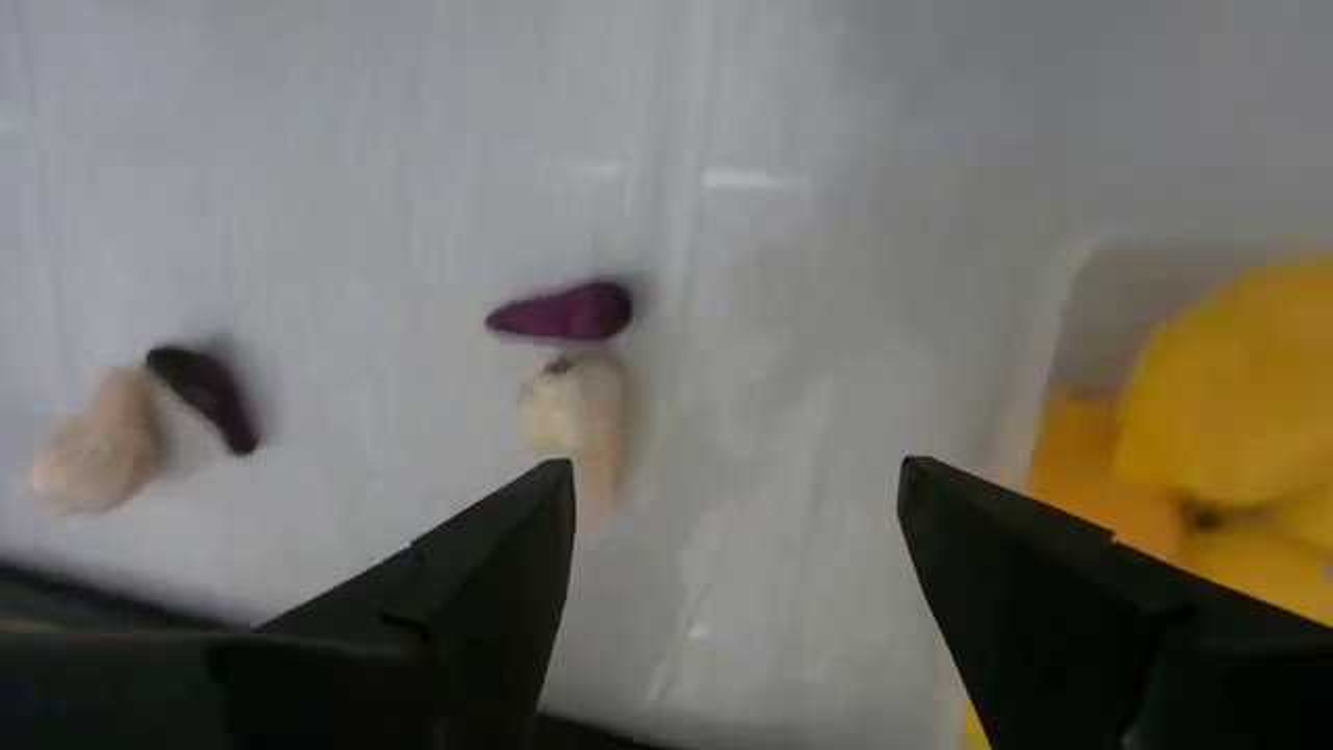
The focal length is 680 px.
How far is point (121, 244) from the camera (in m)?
0.305
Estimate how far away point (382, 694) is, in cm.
5.1
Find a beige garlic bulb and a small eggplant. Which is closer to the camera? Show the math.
Beige garlic bulb: at (98, 459), depth ≈ 29.8 cm
Small eggplant: at (580, 313), depth ≈ 23.7 cm
Depths: 23.7 < 29.8
Closer: small eggplant
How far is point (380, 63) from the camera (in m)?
0.252
